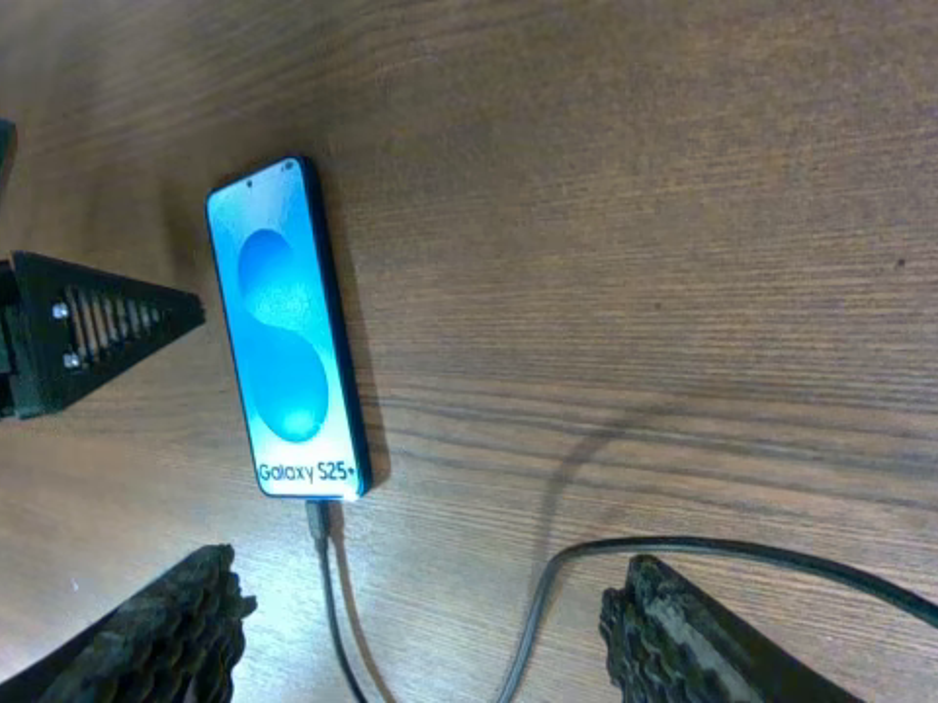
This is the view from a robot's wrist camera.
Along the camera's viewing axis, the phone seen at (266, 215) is 30 cm out.
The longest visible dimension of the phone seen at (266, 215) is 16 cm.
